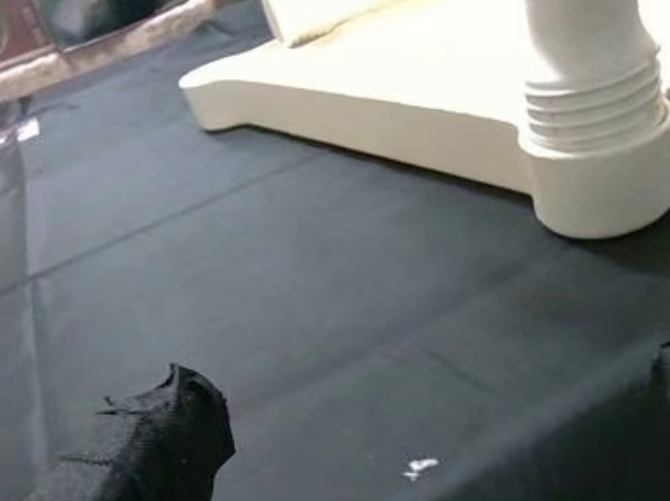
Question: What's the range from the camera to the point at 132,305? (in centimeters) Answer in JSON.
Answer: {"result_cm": 32}

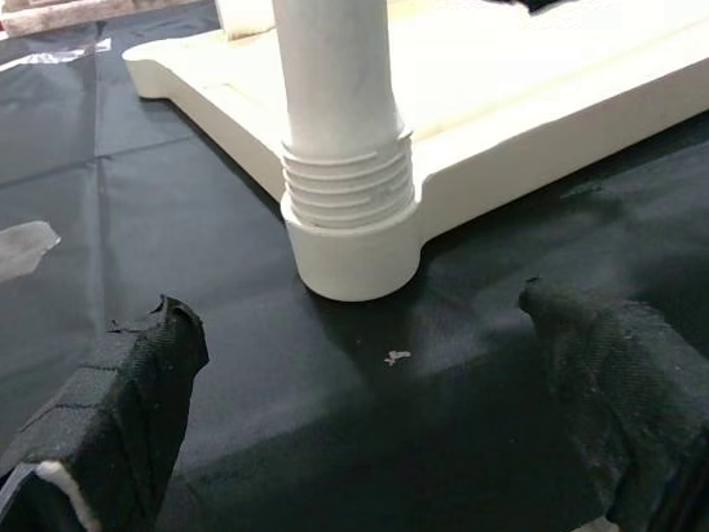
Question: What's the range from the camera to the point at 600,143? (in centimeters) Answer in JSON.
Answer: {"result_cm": 25}

